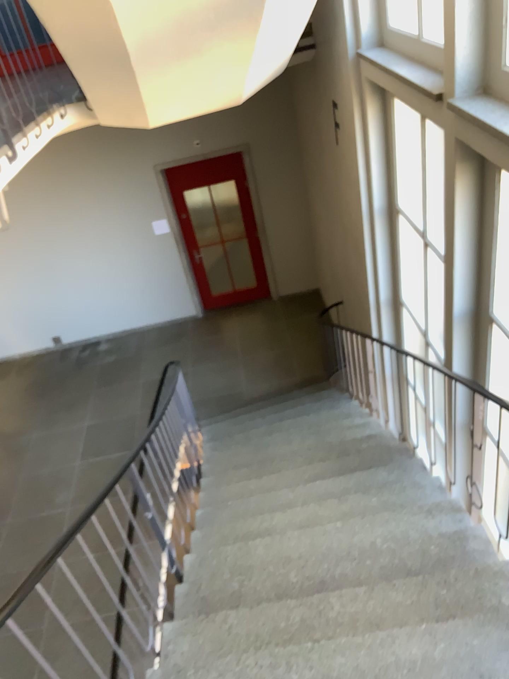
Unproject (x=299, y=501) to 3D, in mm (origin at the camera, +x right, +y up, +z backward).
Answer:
(302, -1103, -3752)

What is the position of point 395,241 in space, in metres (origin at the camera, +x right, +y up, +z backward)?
(1.16, 0.74, -4.70)

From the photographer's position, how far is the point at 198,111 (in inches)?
177

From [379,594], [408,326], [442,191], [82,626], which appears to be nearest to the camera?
[82,626]

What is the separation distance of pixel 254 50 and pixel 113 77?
916mm

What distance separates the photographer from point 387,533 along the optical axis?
310 centimetres

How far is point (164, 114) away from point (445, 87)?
2.45 meters

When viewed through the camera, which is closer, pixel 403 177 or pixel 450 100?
pixel 450 100

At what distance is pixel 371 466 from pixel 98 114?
3280mm

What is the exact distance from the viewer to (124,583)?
2.21 metres

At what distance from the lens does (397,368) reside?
451 centimetres

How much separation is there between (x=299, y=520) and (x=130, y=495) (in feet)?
4.10

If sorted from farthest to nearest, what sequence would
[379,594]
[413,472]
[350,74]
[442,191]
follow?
[350,74] > [413,472] > [442,191] > [379,594]

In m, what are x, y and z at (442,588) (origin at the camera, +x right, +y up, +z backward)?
(0.83, -1.13, -2.53)

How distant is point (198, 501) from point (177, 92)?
288 centimetres

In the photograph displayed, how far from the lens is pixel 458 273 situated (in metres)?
3.22

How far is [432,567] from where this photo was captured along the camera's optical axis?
2705 millimetres

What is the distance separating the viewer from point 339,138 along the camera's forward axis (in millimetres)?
4891

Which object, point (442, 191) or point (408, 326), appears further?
point (408, 326)

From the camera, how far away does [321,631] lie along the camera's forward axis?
7.83 feet

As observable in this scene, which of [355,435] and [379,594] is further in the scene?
[355,435]

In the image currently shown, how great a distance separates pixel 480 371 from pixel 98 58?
113 inches

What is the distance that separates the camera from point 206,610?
8.87ft
